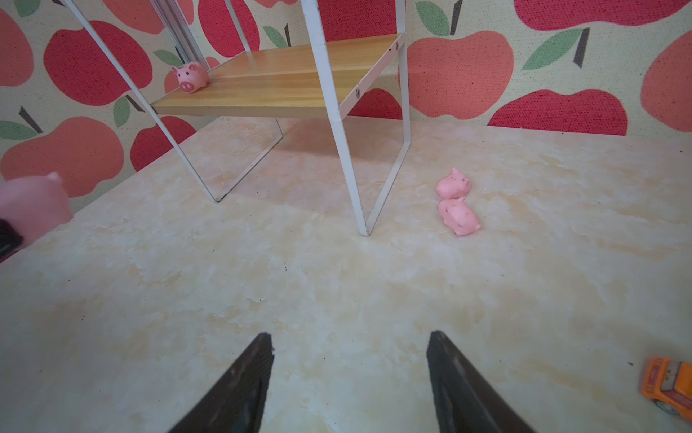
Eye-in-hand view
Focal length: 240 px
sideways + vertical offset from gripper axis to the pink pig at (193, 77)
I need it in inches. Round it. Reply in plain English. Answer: Slide 8 in to the left and 3 in up.
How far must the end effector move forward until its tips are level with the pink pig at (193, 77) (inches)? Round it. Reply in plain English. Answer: Roughly 11 in.
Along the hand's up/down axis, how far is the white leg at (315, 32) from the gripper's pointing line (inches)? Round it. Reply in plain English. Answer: Offset is 4 in up.
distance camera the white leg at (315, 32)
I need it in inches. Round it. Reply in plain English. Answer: The white leg at (315, 32) sits about 7 in away.
